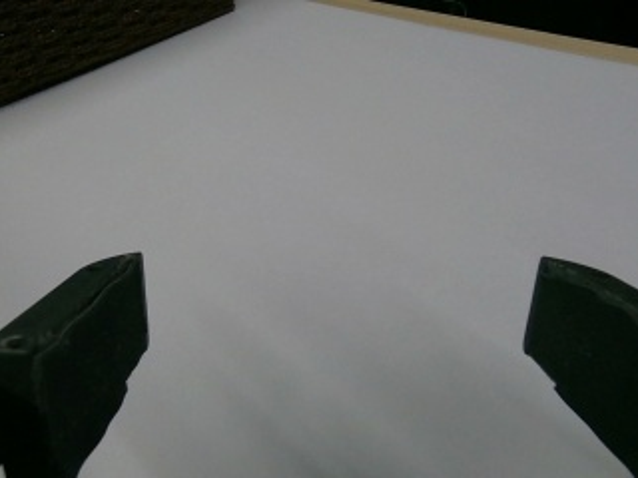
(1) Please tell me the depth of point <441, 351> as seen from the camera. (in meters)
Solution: 0.18 meters.
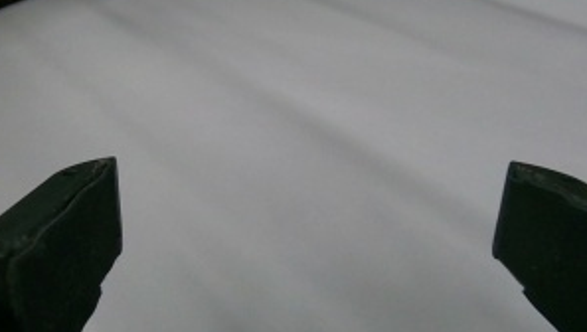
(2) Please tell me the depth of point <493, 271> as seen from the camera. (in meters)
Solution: 0.18 meters.
